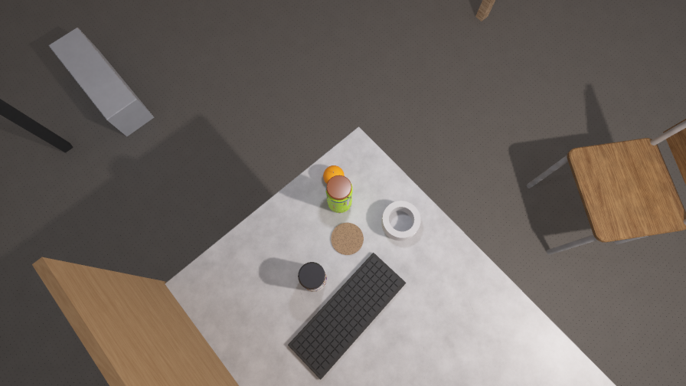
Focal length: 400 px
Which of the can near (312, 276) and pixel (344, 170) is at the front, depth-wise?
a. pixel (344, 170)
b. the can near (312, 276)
b

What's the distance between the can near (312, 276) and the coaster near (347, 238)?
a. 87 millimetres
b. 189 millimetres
b

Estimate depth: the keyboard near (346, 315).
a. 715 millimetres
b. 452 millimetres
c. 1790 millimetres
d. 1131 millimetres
d

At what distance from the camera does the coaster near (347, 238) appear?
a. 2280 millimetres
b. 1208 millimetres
b

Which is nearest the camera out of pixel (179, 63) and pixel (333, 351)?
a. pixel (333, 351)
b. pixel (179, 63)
a

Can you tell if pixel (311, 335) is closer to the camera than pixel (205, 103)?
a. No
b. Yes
b

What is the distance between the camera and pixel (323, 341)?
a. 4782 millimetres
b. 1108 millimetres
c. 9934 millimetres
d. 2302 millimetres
b

